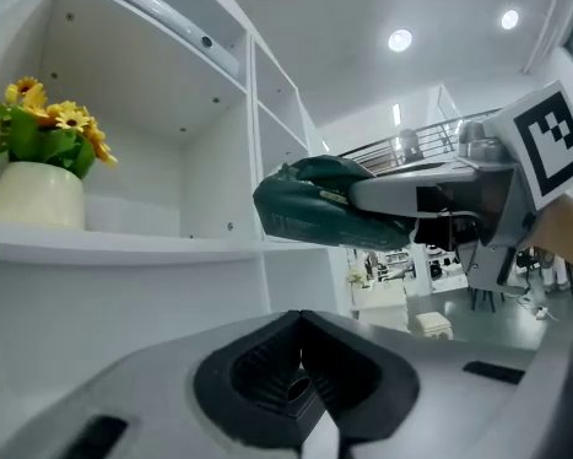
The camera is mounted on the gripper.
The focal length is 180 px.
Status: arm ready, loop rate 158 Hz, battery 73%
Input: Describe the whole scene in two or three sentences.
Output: A robot arm on the right holds a dark green pack beside a white shelving unit, with a black-and-white square marker visible on the arm. A pale pot of yellow flowers sits on a shelf at the left. A bright room with ceiling lights and an upper-level railing is visible in the background.
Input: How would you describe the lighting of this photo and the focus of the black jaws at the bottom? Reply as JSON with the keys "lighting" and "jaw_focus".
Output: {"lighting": "bright indoor lighting", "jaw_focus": "slightly soft"}
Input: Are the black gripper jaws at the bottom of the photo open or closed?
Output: The black jaws look closed or nearly closed, with their tips meeting.
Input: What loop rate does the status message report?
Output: The reported loop rate is 158 Hz.
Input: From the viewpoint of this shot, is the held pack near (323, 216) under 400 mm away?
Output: yes
